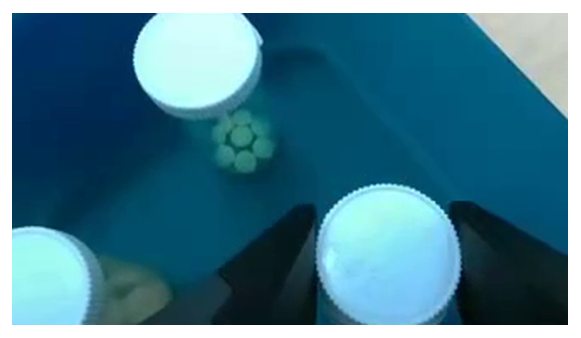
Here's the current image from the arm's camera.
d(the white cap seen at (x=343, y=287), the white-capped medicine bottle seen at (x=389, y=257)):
0.9 cm.
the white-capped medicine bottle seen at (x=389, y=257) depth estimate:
8.9 cm.
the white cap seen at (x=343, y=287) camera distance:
8.8 cm.
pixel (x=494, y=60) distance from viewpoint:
10.9 cm.
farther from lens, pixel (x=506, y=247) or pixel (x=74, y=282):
Pixel (x=74, y=282).
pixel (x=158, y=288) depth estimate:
15.1 cm.
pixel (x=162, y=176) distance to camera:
17.6 cm.
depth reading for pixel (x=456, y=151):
15.0 cm.
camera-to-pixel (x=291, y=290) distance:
7.6 cm.
